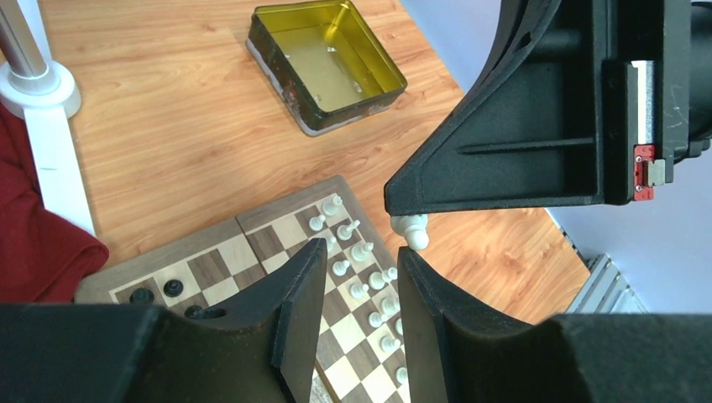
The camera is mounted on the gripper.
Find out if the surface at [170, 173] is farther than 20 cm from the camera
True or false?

True.

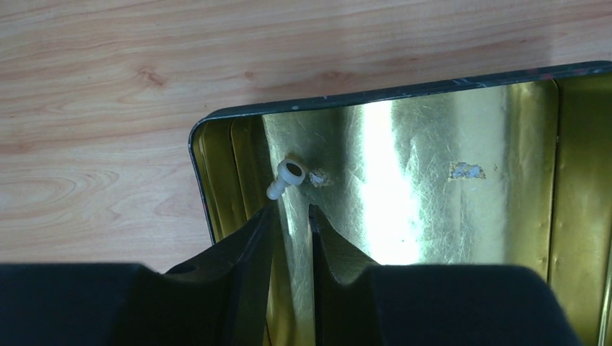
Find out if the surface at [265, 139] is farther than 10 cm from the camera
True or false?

True.

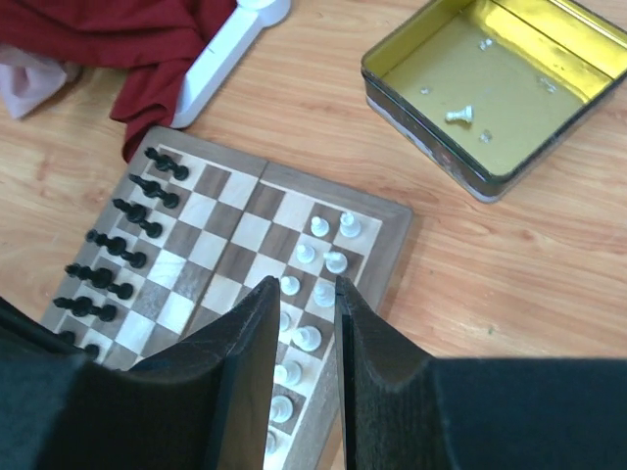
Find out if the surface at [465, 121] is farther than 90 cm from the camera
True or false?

False.

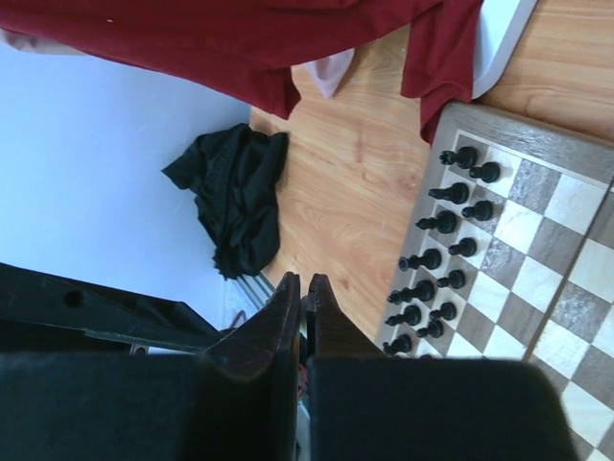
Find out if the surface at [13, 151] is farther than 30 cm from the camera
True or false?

True.

